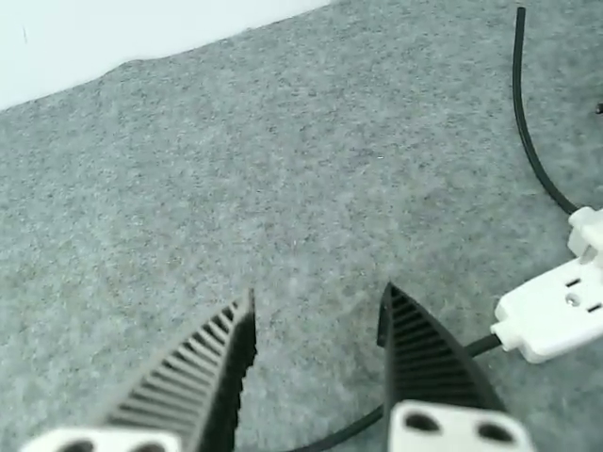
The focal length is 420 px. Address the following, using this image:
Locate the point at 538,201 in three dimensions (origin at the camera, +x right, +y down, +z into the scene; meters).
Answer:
(0.121, -0.013, 0.216)

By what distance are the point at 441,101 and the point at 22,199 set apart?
0.29 meters

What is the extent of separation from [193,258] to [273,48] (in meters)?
0.19

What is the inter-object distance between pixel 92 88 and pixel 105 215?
0.15 m

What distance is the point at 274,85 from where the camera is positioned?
30.9cm

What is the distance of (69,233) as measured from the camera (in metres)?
0.27

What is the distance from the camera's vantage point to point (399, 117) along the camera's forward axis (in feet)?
0.88

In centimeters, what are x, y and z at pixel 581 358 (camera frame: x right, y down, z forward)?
(11.6, 5.4, 17.4)

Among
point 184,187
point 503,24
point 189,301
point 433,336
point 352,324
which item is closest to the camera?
point 433,336

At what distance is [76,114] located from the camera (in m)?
0.34

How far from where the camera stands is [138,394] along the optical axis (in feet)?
0.27

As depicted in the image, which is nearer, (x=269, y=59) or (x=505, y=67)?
(x=505, y=67)

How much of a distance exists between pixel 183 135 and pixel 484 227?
8.10 inches

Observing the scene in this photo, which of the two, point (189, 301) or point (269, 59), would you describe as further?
point (269, 59)

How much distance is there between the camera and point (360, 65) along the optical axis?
11.88 inches

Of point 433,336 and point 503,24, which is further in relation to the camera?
point 503,24

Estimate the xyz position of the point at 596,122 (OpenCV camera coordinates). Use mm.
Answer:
(164, -57, 235)

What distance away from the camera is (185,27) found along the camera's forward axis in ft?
1.15

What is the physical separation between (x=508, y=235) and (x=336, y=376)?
0.11 meters

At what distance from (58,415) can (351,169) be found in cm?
19.9

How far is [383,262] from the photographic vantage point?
0.705 feet

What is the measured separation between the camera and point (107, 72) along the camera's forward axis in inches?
14.29

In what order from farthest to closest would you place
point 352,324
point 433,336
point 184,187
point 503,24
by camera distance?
point 503,24, point 184,187, point 352,324, point 433,336
